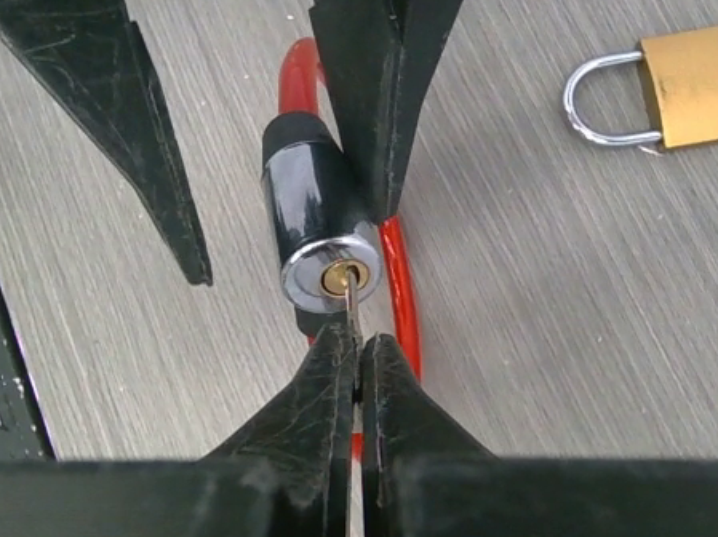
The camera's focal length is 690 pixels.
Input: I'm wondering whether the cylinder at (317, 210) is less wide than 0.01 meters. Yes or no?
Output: No.
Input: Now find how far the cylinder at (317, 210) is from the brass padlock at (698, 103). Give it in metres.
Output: 0.306 meters.
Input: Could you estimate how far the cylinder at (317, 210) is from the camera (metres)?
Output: 0.159 meters.
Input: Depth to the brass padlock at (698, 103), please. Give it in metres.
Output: 0.383 meters.
